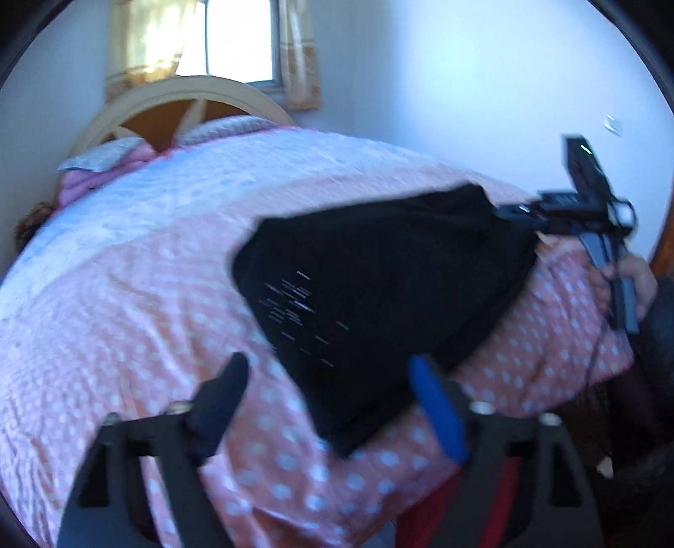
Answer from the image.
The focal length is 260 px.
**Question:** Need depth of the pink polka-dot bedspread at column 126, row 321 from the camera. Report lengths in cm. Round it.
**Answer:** The depth is 20 cm.

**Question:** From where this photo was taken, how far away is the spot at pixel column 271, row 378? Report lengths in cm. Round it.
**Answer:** Its depth is about 16 cm.

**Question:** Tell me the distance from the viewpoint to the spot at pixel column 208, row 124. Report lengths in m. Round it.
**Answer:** Roughly 1.24 m.

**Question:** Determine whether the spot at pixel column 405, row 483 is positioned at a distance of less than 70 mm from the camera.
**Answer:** No.

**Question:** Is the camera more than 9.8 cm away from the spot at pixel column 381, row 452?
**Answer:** Yes.

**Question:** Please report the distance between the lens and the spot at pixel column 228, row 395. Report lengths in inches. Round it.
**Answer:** Roughly 3 in from the viewpoint.

